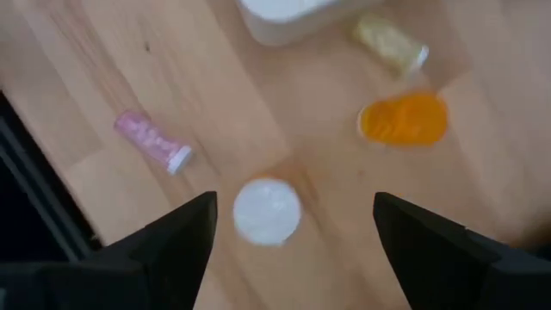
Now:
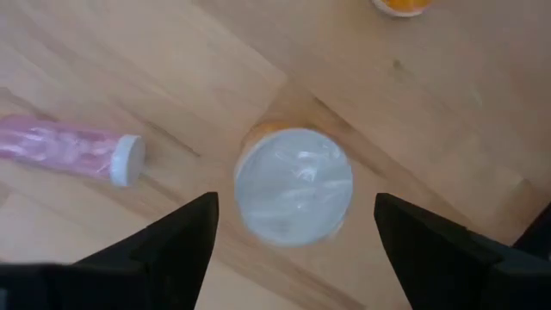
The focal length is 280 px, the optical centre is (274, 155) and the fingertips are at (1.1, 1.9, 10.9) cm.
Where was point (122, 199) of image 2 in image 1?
[165, 182]
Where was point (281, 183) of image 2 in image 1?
[262, 205]
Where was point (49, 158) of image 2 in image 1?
[137, 139]
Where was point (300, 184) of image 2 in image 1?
[272, 210]
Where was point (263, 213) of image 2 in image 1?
[248, 217]
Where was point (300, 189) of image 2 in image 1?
[271, 212]
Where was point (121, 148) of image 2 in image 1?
[181, 152]
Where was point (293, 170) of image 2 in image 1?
[271, 201]
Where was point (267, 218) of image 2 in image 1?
[249, 222]
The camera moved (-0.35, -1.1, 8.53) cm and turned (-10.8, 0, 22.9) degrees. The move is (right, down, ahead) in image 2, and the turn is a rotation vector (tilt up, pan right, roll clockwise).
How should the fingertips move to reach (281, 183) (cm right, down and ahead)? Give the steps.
Same point in image 1: (262, 205)
Lens distortion: small
Without the rotation = (262, 205) rotated by (10.8, 0, -22.9) degrees = (272, 154)
Disparity in y = 154 - 183 = -29 px
Pixels from centre = 154 - 155 = -1 px
Depth = (focal length * move down - pixels from centre * move ahead) / disparity = (280 * (-1.1) - (-1) * 8.53) / (-29) = (-308 - (-8.53)) / (-29) = -299.47 / (-29) = 10.3 cm
Right of the camera = (x - centre x) * depth / focal length = (281 - 274) * 10.3 / 280 = 0.3 cm
Down from the camera = (y - centre y) * depth / focal length = (183 - 155) * 10.3 / 280 = 1.0 cm
Offset = (right, down, depth) - fingertips = (0.3, 1.0, 10.3) - (1.1, 1.9, 10.9) = (-0.8, -0.9, -0.6) cm
Would the fingertips close on that exact spot? yes
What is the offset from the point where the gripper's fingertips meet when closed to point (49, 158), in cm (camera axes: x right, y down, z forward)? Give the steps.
Same point in image 1: (137, 139)
Lens distortion: small
Without the rotation = (137, 139) rotated by (10.8, 0, -22.9) degrees = (130, 142)
Disparity in x = 130 - 49 = 81 px
Pixels from centre = 130 - 274 = -144 px
Depth = (focal length * move right - pixels from centre * move ahead) / disparity = (280 * (-0.35) - (-144) * 8.53) / 81 = (-98 - (-1228.32)) / 81 = 1130.32 / 81 = 14.0 cm
Right of the camera: about -11.4 cm
Down from the camera: about 0.2 cm
Offset = (right, down, depth) - fingertips = (-11.4, 0.2, 14.0) - (1.1, 1.9, 10.9) = (-12.5, -1.7, 3.1) cm
Would the fingertips close on that exact spot? no
